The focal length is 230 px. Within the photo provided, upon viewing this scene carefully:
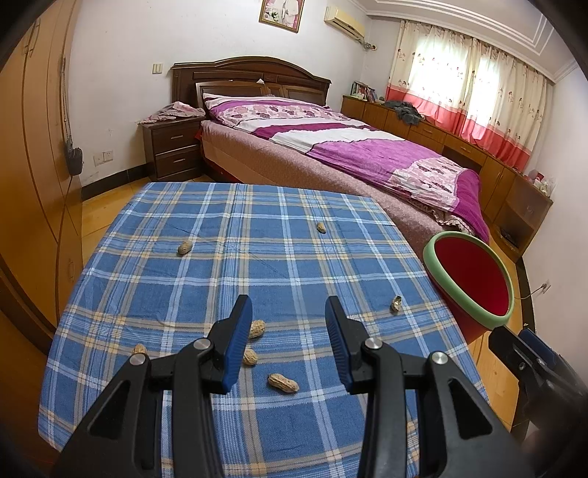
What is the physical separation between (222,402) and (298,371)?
82 mm

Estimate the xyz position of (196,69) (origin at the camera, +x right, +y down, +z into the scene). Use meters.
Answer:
(-0.808, -1.477, 1.369)

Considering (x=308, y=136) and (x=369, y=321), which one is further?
(x=308, y=136)

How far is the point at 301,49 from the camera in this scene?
6.355ft

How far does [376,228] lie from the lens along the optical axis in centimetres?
43.5

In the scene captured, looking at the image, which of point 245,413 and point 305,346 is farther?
point 305,346

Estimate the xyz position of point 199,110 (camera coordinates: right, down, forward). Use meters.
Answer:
(-0.736, -1.059, 1.465)

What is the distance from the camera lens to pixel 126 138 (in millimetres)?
1317

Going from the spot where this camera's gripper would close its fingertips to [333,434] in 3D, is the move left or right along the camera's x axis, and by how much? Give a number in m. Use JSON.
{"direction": "right", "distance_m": 0.040}

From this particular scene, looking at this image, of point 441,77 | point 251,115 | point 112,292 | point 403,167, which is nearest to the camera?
point 112,292

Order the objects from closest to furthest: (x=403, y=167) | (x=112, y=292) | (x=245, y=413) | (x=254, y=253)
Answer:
(x=245, y=413) → (x=112, y=292) → (x=254, y=253) → (x=403, y=167)

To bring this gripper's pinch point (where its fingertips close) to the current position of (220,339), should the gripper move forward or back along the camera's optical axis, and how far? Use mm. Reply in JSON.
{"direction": "back", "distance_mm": 51}

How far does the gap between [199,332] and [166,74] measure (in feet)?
6.593

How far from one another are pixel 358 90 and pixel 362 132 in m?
1.989

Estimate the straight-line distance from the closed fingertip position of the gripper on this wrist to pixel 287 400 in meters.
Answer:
0.122

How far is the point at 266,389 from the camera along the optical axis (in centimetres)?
18.2

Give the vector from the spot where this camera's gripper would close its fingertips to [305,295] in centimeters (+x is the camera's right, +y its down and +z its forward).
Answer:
(1.9, 3.1, 15.1)

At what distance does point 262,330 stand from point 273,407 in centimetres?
8.2

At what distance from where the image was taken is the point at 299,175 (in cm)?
100.7

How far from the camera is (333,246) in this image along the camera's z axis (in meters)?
0.367

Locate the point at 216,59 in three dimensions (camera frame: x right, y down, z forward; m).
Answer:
(-0.672, -1.653, 1.442)

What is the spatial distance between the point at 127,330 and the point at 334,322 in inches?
9.29

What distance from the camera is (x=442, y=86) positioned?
2075 mm

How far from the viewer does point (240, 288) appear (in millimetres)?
273

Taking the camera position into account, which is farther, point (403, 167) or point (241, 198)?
point (403, 167)

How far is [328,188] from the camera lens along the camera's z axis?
3.048 feet

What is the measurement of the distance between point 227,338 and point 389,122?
3404 mm
